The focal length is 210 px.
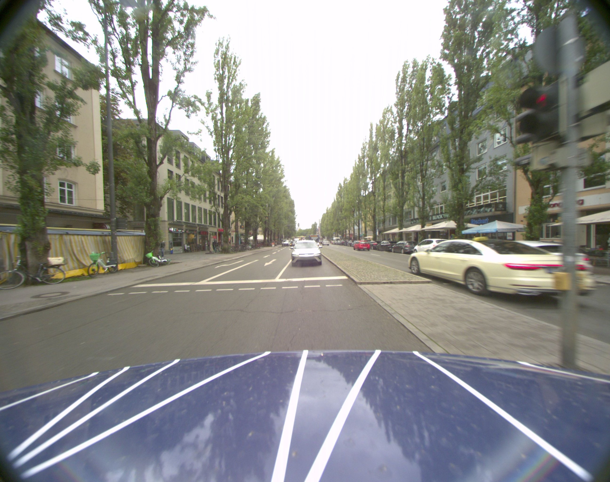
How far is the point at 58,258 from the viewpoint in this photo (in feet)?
31.6

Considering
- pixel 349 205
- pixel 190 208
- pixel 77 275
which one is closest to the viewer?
pixel 77 275

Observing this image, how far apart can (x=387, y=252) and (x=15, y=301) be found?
28103 mm

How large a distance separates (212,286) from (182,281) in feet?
8.12

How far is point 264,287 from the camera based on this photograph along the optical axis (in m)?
7.80

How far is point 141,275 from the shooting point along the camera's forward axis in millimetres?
11354

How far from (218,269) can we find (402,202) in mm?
29989

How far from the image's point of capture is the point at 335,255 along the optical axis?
63.3 feet

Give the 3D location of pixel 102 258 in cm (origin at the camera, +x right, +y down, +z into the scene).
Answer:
(-1094, 80, 1153)

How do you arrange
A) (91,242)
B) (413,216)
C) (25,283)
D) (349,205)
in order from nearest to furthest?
1. (25,283)
2. (91,242)
3. (413,216)
4. (349,205)

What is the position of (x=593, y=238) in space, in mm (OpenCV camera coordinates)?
(21896, -331, 16331)

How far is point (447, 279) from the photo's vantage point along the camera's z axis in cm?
669

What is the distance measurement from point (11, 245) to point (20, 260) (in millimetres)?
628

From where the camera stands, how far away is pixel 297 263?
39.3 ft

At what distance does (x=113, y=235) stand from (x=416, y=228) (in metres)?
32.2

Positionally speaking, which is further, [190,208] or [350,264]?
[190,208]

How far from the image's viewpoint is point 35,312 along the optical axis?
5.68 meters

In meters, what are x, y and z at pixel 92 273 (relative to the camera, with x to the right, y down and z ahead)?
(-9.81, 1.36, 9.84)

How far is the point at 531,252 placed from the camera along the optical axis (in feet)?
15.8

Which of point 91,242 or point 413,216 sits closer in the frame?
point 91,242

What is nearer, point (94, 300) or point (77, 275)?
point (94, 300)

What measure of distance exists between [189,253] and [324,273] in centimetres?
2633

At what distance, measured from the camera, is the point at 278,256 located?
22377 mm
